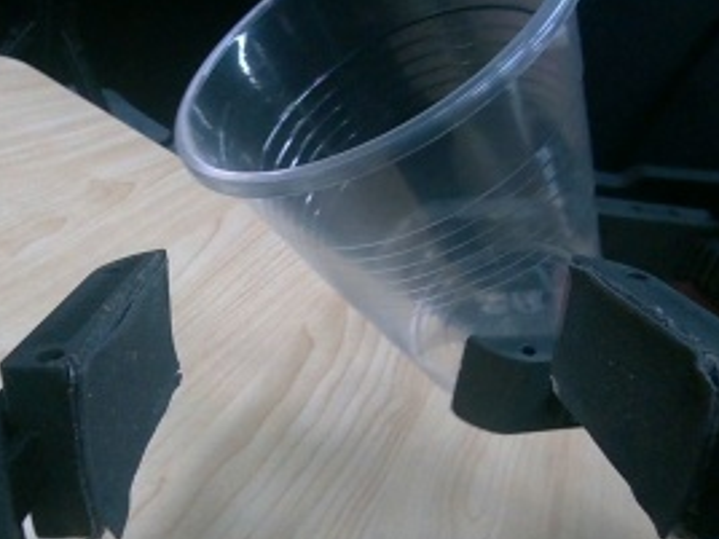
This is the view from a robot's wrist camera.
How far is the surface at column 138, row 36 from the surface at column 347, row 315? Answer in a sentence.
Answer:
They're about 1.126 m apart.
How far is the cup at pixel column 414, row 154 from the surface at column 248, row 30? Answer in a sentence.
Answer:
They're about 0.059 m apart.
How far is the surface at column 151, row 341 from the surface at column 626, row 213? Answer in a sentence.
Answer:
They're about 0.143 m apart.
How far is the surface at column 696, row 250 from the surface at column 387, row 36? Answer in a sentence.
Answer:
They're about 0.113 m apart.
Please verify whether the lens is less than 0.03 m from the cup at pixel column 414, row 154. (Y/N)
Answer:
N
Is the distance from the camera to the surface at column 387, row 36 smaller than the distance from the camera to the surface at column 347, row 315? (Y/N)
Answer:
Y
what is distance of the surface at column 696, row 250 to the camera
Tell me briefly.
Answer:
Depth: 0.177 m.
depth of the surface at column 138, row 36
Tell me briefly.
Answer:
Depth: 1.243 m.
